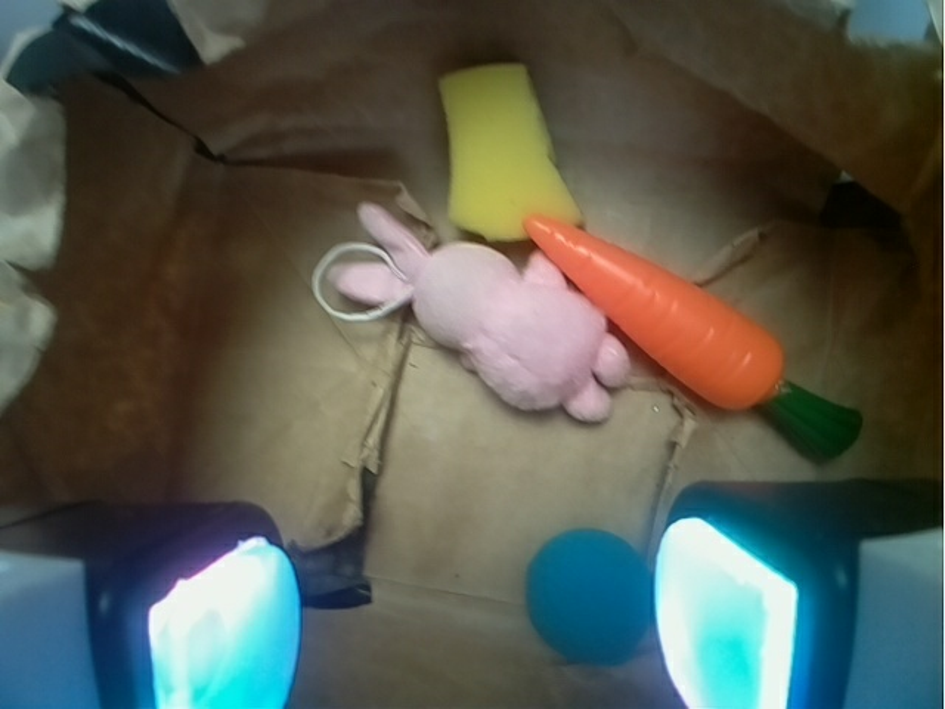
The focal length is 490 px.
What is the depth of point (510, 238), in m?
0.164
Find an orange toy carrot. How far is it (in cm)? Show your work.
Position in the image: (719, 353)
Edge pixels: (524, 224), (852, 443)
Size in pixels = sqrt((852 - 524)^2 + (443 - 224)^2) = 394 px
Actual size ≈ 12.7 cm
Depth = focal length * actual size / size in pixels = 490 * 12.7 / 394 = 15.8 cm
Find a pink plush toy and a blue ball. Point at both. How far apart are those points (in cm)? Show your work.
Pink plush toy: pixel (520, 328), depth ≈ 15.2 cm
Blue ball: pixel (588, 591), depth ≈ 14.8 cm
Difference across the image ≈ 8.4 cm
Depth difference = 15.2 - 14.8 = 0.4 cm
Distance = sqrt(difference across the image^2 + depth difference^2) = sqrt(8.4^2 + 0.4^2) = 8.4 cm
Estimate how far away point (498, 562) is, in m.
0.179
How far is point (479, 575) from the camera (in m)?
0.179
